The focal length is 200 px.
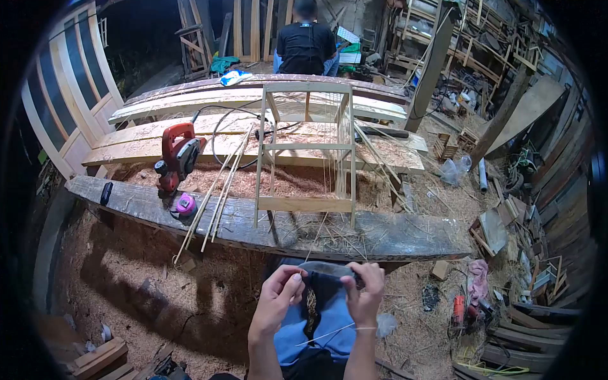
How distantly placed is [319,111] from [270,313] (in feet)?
1.86

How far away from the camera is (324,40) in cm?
117.8

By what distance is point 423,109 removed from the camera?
1.08 m

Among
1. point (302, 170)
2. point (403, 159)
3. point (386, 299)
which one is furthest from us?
point (302, 170)

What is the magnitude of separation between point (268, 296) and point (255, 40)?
11.744 feet

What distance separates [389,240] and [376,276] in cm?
17.5

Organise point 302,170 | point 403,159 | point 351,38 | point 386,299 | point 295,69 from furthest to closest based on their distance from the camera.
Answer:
1. point 351,38
2. point 295,69
3. point 302,170
4. point 386,299
5. point 403,159

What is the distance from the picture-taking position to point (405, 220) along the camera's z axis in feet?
1.66

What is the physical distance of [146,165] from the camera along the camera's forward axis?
3.806 ft

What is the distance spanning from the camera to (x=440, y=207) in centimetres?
118.5

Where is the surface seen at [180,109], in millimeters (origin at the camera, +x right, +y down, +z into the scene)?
(-698, -457, 878)

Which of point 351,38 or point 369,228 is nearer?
point 369,228

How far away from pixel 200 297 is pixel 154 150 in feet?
2.43

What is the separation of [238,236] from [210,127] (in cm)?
50.8

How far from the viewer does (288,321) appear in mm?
416

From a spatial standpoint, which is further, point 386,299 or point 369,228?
point 386,299

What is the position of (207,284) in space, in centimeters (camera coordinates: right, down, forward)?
(-49.5, 48.1, 83.5)

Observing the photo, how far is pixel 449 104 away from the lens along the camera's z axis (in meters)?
2.05

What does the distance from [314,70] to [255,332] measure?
1702 millimetres

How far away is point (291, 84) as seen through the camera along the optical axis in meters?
0.43

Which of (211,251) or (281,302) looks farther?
(211,251)

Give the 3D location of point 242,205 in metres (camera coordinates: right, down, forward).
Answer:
(-0.165, 0.041, 0.510)

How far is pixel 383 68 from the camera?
2.45 meters
